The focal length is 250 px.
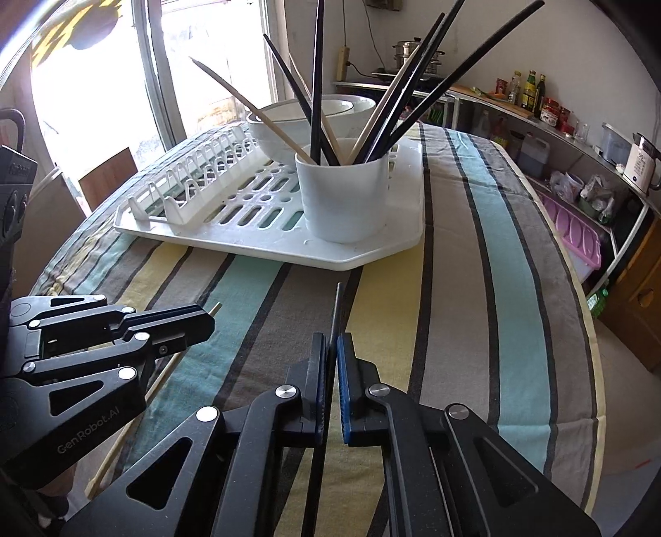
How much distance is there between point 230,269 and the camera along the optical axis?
0.194m

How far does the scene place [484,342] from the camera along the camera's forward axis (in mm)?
139

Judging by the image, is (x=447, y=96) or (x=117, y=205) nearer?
(x=117, y=205)

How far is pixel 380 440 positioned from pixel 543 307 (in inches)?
7.03

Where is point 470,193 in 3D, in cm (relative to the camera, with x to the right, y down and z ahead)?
(16.6, -9.9, 25.3)

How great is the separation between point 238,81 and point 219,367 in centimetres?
211.2

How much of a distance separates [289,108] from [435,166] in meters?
0.213

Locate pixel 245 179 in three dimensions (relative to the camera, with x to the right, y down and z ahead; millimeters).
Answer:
(-103, -121, 288)

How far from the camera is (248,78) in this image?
4.601 ft

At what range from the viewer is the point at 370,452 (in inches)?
4.18

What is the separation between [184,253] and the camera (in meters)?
0.213

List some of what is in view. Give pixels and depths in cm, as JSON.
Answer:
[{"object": "black chopstick", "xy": [336, 314], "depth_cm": 14.1}, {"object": "striped tablecloth", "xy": [463, 298], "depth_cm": 16.3}]

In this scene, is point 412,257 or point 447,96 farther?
point 447,96

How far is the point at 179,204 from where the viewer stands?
0.264 m

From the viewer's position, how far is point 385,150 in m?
0.151

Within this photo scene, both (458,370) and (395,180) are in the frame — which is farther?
(395,180)

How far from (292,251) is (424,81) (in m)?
1.242

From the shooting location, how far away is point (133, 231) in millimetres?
226
